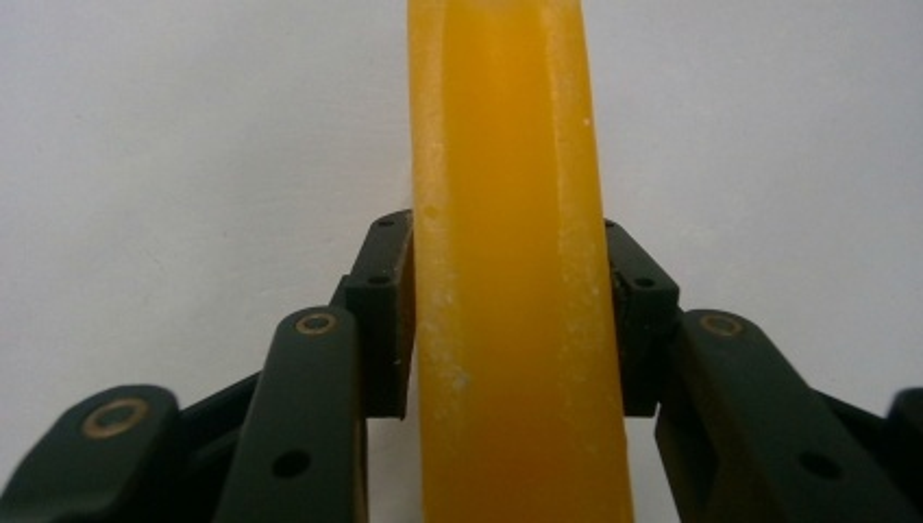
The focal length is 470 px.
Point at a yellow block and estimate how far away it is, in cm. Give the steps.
Position in the image: (521, 393)
Endpoints: (416, 265), (605, 257)
Size in the image = sqrt((605 - 416)^2 + (265 - 257)^2) = 189 px
Real size ≈ 3.3 cm
Distance = focal length * real size / size in the image = 470 * 3.3 / 189 = 8.2 cm
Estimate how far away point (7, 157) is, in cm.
13.5
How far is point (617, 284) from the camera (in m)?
0.084
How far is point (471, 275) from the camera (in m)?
0.080
